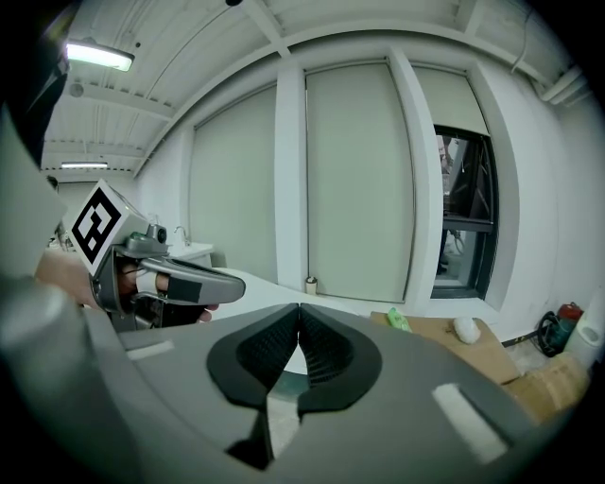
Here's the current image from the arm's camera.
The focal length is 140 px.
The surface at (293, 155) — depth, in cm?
96.1 centimeters
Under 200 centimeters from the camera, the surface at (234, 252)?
yes
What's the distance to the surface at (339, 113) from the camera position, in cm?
93.0 centimeters
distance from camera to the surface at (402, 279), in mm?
927 millimeters
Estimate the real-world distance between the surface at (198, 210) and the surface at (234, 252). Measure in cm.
85.6 centimeters
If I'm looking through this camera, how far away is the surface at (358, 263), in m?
1.034 meters
